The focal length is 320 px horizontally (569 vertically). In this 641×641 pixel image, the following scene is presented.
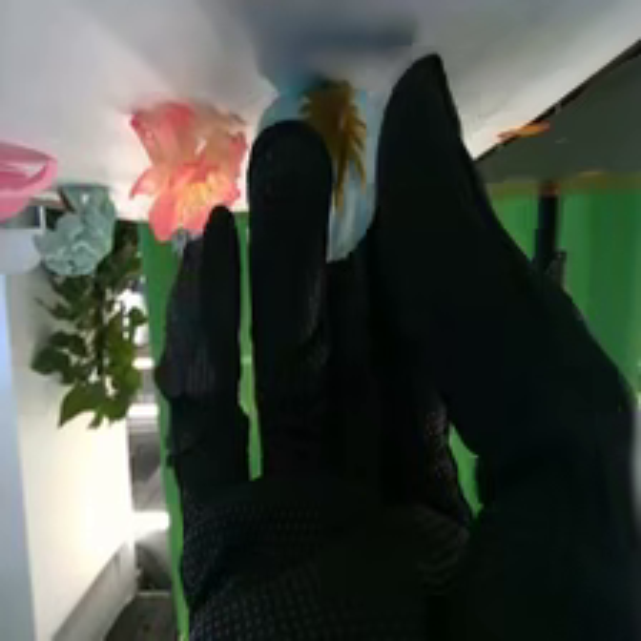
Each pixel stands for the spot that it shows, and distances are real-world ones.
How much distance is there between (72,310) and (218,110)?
3125 millimetres

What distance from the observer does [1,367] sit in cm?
224.4

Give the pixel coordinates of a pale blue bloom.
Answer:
(339,135)

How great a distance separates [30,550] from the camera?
92.99 inches

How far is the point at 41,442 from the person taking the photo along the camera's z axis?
2440 mm

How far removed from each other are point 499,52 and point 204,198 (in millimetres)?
105

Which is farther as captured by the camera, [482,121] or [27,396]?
[27,396]

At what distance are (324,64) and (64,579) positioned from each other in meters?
3.559

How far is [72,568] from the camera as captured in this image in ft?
8.913

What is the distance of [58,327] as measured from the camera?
2524 mm

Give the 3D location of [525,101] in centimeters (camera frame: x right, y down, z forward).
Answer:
(7.6, -4.6, 12.1)

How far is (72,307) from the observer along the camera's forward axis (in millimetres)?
2532

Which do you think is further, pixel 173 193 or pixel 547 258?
pixel 547 258

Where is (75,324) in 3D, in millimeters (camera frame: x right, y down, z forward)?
(-1987, 29, 2569)

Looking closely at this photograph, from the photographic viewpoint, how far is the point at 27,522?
92.31 inches

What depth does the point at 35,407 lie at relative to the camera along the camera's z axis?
2.397 m

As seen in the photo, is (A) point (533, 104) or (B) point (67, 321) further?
(B) point (67, 321)

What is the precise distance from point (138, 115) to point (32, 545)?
325.2 cm
